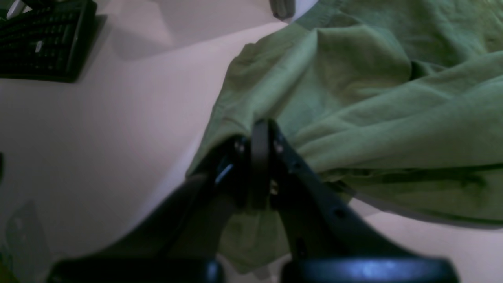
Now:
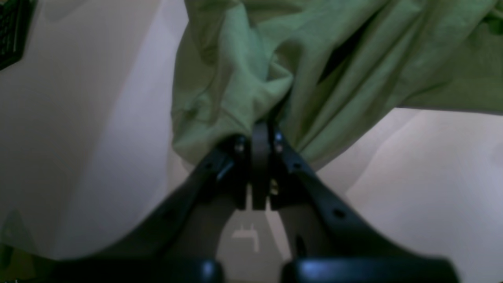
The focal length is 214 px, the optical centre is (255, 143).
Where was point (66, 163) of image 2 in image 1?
[82, 225]
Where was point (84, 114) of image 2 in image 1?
[118, 177]
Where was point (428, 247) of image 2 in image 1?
out of view
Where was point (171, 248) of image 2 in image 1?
on the gripper
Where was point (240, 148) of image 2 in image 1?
on the gripper
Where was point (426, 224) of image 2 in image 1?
out of view
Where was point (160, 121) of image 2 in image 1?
hidden
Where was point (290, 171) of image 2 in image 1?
on the gripper
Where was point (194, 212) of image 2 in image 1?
on the gripper
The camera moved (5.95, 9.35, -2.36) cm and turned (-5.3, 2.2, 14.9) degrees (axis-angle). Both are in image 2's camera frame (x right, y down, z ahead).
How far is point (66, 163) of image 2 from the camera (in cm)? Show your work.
Match in image 1: (82, 225)
Lens distortion: small
Without the rotation = (82, 225) rotated by (5.3, -2.2, -14.9) degrees = (100, 247)
Shift in y = 247 - 163 = 84 px
Pixels from centre = 247 - 143 = 104 px
Depth = (focal length × move down - pixels from centre × move ahead) / shift = (214 × 9.35 - 104 × (-2.36)) / 84 = (2000.9 - (-245.44)) / 84 = 2246.34 / 84 = 26.7 cm
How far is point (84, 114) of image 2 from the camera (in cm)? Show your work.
Match in image 1: (118, 177)
Lens distortion: small
Without the rotation = (118, 177) rotated by (5.3, -2.2, -14.9) degrees = (120, 193)
Shift in y = 193 - 114 = 79 px
Pixels from centre = 193 - 143 = 50 px
Depth = (focal length × move down - pixels from centre × move ahead) / shift = (214 × 9.35 - 50 × (-2.36)) / 79 = (2000.9 - (-118)) / 79 = 2118.9 / 79 = 26.8 cm
